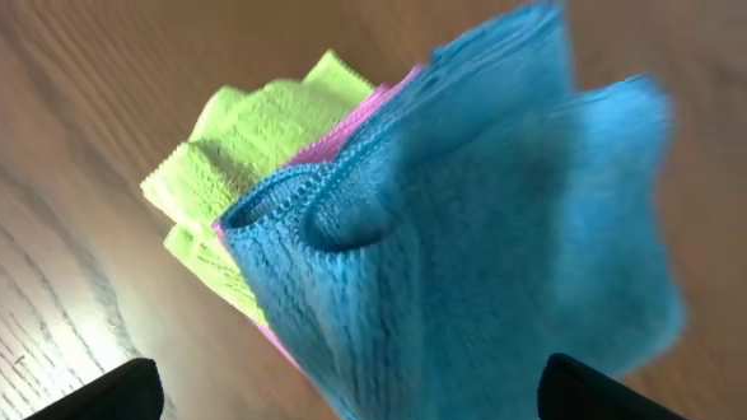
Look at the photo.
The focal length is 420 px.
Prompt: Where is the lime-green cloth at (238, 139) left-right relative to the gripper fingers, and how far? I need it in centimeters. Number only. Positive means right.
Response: -5.0

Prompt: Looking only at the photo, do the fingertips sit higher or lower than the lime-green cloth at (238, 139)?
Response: lower

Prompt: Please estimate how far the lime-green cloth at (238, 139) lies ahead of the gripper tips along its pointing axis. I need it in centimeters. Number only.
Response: 12.8

